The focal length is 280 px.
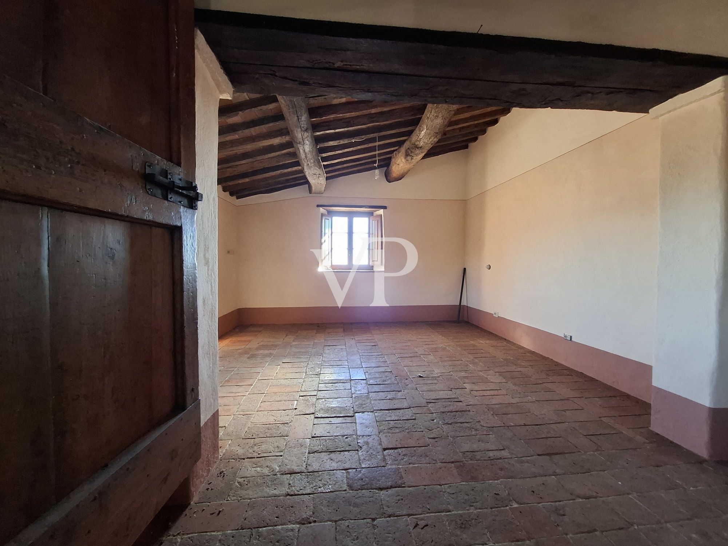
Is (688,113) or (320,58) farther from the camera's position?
(688,113)

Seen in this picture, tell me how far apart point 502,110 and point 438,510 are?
4686mm

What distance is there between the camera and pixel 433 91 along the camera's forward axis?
1659 millimetres

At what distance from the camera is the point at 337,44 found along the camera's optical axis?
1331 millimetres

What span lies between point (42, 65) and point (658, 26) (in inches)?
95.0

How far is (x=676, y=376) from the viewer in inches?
69.6

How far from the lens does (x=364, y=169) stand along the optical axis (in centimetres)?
515

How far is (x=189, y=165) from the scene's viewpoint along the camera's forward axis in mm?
1143

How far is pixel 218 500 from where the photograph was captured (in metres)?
1.38

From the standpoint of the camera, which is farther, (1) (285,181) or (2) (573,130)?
(1) (285,181)

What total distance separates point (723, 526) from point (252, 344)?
14.1ft

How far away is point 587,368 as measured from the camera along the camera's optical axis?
9.50ft

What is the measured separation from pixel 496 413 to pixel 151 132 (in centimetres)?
269

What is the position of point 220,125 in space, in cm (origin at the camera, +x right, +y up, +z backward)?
(-139, 143, -268)

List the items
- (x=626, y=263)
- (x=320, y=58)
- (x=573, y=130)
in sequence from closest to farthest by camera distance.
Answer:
(x=320, y=58), (x=626, y=263), (x=573, y=130)

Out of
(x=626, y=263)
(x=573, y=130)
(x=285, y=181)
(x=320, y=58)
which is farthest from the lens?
(x=285, y=181)

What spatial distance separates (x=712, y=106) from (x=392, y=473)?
2.81 meters

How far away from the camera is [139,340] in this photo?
94 cm

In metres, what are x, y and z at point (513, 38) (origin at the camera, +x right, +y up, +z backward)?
(0.74, 1.16, -1.36)

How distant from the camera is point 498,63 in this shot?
1.43 meters

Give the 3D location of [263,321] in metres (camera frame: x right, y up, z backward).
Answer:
(-1.93, -0.94, -5.32)

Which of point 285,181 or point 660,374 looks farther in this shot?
point 285,181

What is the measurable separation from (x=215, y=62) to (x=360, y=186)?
156 inches
